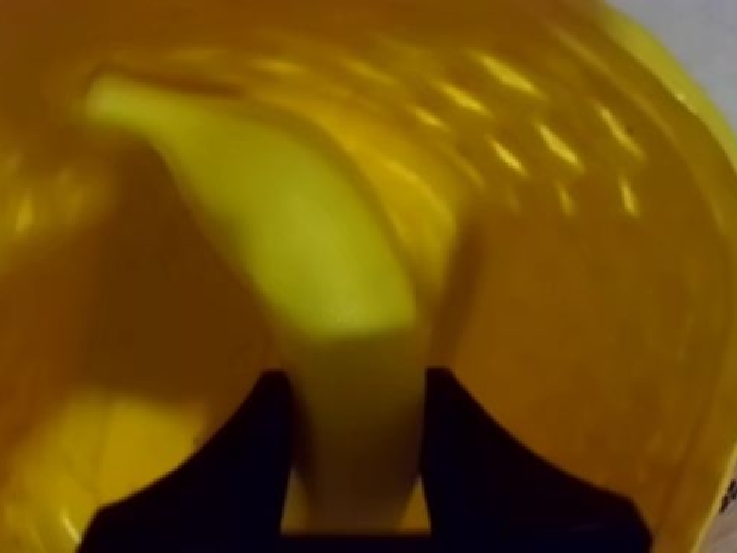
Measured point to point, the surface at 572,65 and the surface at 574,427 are 93 mm apart.
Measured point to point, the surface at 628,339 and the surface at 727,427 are 37 mm apart.
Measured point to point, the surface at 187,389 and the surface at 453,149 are 118 mm apart.
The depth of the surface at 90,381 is 177 mm.
